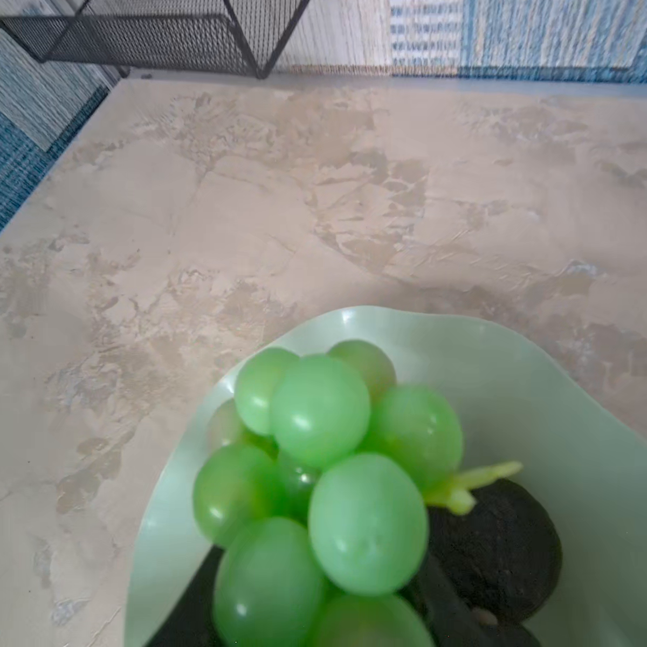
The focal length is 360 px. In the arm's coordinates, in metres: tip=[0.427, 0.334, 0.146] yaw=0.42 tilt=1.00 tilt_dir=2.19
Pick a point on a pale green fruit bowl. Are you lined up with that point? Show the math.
Pale green fruit bowl: at (645, 587)
Where the gripper would land if it went straight down: (382, 530)
Gap right in the image: about 0.100 m
Gap up in the image: about -0.018 m
Image right, in the arm's axes = (cos(yaw), sin(yaw)) = (cos(0.42), sin(0.42)) = (0.913, 0.408)
Image up, in the arm's axes = (-sin(yaw), cos(yaw)) = (-0.408, 0.913)
Move = gap right * image right + gap up * image up = 0.100 * (0.913, 0.408) + (-0.018) * (-0.408, 0.913) = (0.099, 0.024) m
New position = tip + move = (0.427, 0.334) + (0.099, 0.024) = (0.526, 0.358) m
Length of the move = sqrt(0.099^2 + 0.024^2) = 0.102 m
Lined up (within 0.02 m)? 0.102 >= 0.02, so no
